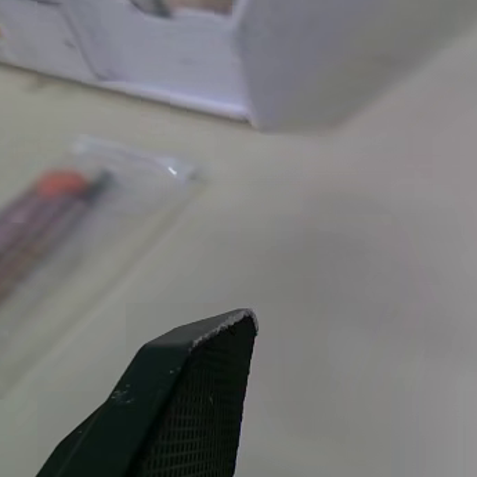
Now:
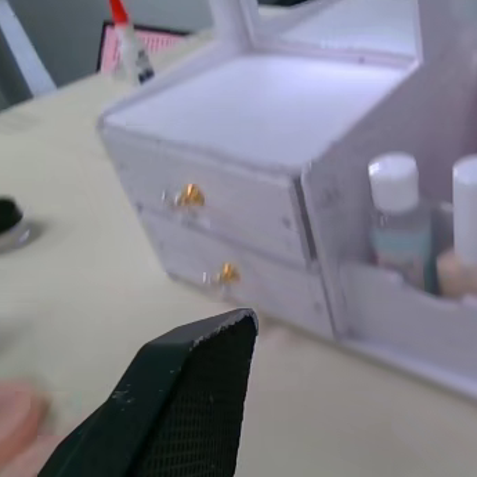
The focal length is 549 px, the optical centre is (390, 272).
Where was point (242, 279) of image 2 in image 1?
[4, 35]
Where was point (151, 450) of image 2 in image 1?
on the gripper
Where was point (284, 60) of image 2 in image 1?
out of view
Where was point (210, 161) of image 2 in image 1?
out of view
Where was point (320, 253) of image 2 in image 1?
out of view
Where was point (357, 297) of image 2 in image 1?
[101, 31]
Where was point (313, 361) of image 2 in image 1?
[81, 104]
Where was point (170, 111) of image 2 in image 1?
out of view
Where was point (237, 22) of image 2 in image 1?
out of view
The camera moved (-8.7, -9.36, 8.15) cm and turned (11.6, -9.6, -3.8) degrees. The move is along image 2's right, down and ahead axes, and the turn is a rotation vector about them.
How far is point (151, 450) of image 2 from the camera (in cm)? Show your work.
In image 1: it moves with the camera, so can't triangulate
Estimated depth: about 6.0 cm
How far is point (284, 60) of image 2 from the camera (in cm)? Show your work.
In image 1: out of view, so can't triangulate
Estimated depth: about 35.7 cm
